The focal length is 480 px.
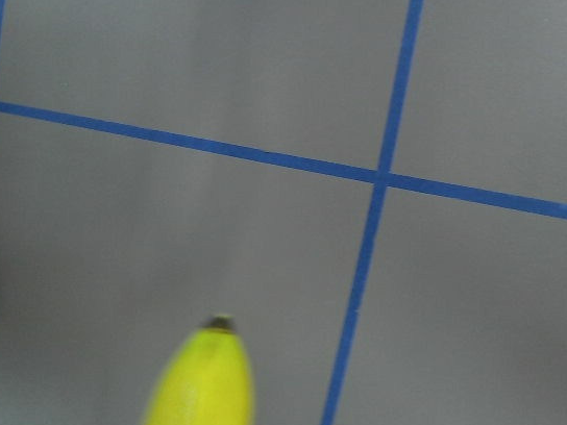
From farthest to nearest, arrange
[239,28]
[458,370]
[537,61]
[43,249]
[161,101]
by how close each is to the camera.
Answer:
1. [43,249]
2. [161,101]
3. [239,28]
4. [458,370]
5. [537,61]

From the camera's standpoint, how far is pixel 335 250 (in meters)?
0.379

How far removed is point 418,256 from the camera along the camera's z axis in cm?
35.9

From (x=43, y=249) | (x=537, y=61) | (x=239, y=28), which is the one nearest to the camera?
(x=537, y=61)

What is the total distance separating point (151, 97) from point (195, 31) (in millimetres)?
69

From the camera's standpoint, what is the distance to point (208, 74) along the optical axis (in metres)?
0.405

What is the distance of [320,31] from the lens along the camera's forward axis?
0.374m

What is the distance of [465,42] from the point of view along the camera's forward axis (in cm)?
34.2

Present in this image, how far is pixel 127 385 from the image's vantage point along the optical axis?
0.445 metres

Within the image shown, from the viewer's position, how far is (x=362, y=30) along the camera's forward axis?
364mm

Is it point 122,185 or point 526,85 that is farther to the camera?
point 122,185

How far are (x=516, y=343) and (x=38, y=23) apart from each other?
0.499 metres

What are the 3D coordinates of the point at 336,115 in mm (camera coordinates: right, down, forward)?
(41, -76, 373)

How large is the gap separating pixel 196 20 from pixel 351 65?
0.463 feet

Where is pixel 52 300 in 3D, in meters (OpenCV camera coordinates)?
(-0.223, 0.085, 0.467)

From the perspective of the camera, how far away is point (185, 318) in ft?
1.388

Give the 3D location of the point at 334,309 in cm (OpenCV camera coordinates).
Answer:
(4.0, 7.7, 38.1)

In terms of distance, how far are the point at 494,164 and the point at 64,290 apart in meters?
0.395

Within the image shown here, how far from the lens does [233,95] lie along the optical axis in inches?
15.72

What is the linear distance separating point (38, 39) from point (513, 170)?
0.437 metres

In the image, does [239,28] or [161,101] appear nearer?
[239,28]

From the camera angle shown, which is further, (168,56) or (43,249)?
(43,249)

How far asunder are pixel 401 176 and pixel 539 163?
9.3cm
